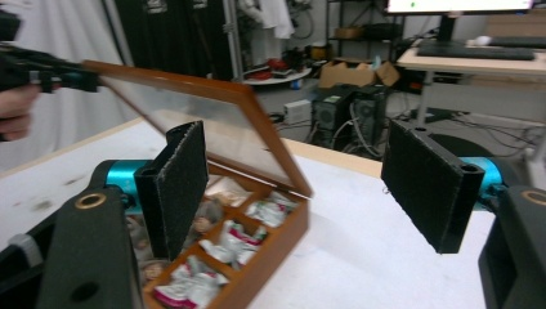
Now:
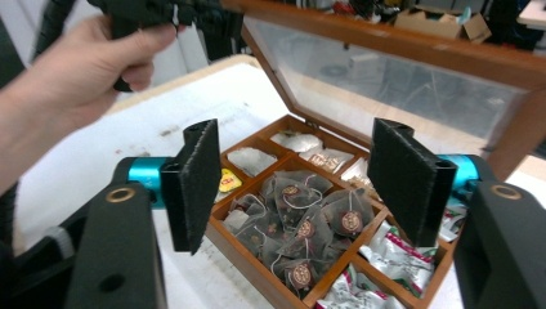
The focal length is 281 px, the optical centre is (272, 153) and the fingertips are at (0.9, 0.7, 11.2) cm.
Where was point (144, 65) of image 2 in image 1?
[17, 117]
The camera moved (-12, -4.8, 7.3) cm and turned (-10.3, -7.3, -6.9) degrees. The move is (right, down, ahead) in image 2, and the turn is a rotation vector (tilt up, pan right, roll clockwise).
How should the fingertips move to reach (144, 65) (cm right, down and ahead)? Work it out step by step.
Match in image 1: (17, 117)
Lens distortion: small
Corrected for the turn = (17, 117) rotated by (10.3, 7.3, 6.9) degrees = (74, 43)
Parallax in x = 74 - 144 = -70 px
Pixels from centre = 74 - 272 = -198 px
Depth = (focal length × move right - pixels from centre × move ahead) / parallax = (281 × (-12) - (-198) × 7.3) / (-70) = (-3372 - (-1445.4)) / (-70) = -1926.6 / (-70) = 27.5 cm
Right of the camera ≈ -12.6 cm
Down from the camera ≈ -8.8 cm
From the fingertips = (right, down, depth) - fingertips = (-12.6, -8.8, 27.5) - (0.9, 0.7, 11.2) = (-13.5, -9.5, 16.3) cm
Between the fingers? no
